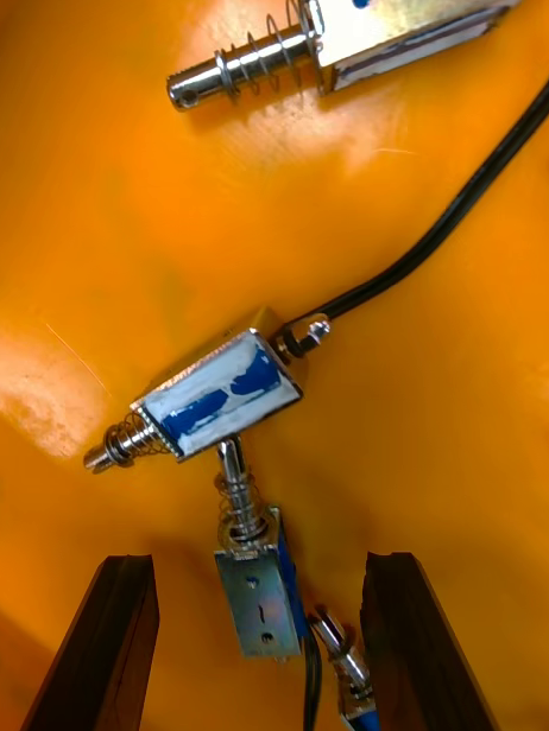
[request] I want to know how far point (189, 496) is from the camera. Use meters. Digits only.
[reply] 0.109
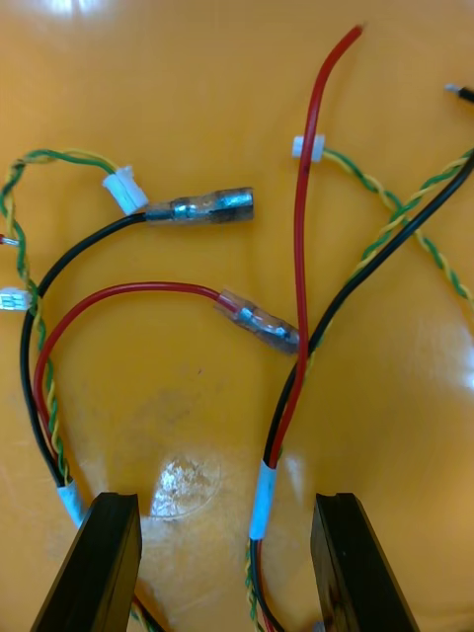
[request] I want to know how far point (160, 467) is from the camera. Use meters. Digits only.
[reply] 0.102
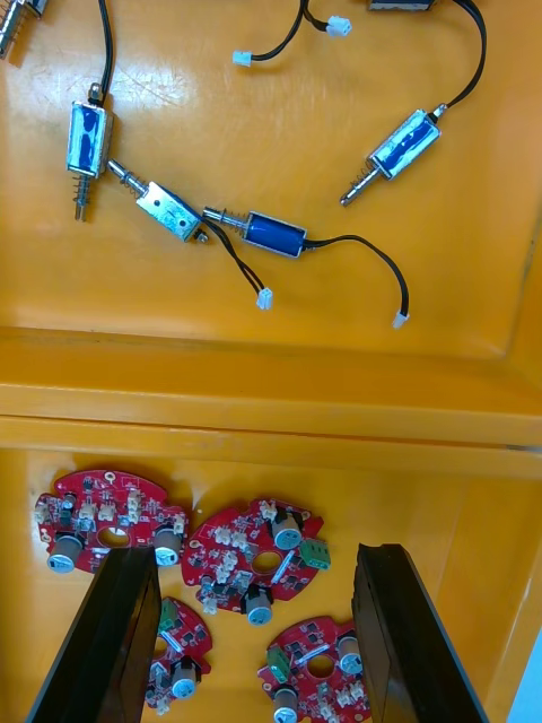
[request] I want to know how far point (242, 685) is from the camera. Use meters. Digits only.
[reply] 0.322
